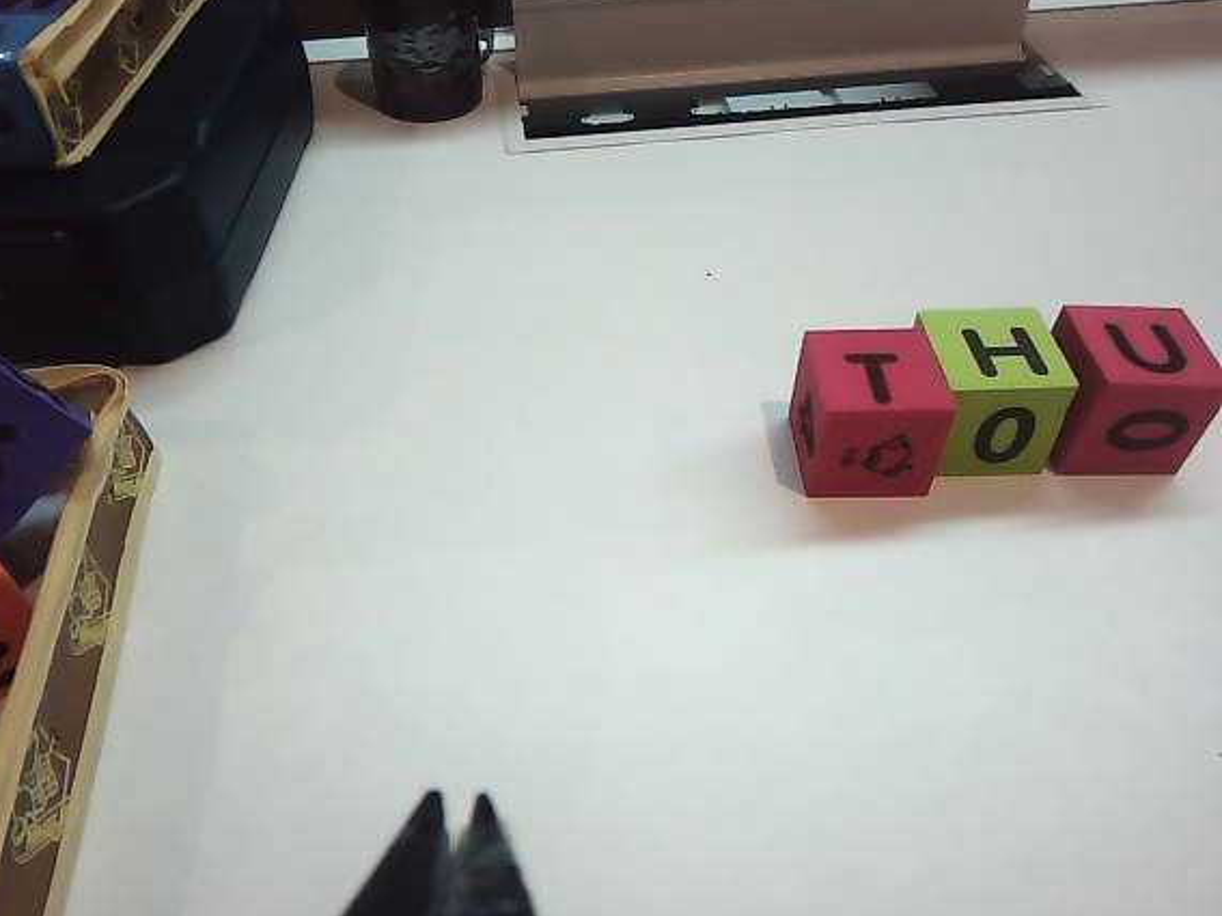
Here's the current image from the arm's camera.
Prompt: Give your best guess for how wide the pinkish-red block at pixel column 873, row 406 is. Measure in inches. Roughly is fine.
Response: 3 in

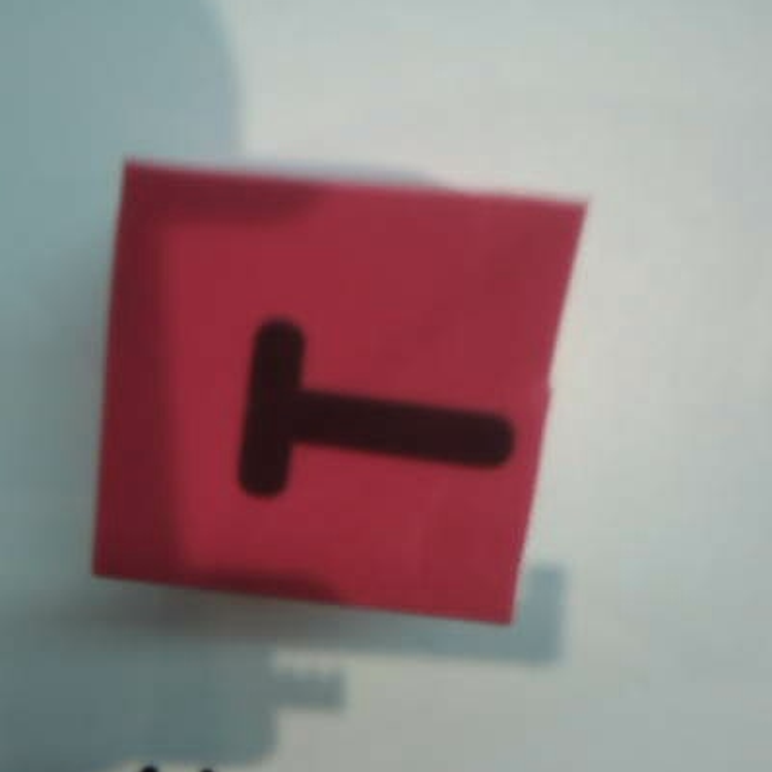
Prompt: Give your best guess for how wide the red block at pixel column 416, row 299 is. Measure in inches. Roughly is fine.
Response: 2 in

